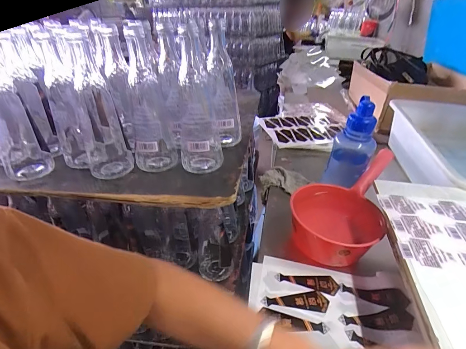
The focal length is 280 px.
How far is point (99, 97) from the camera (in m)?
0.381
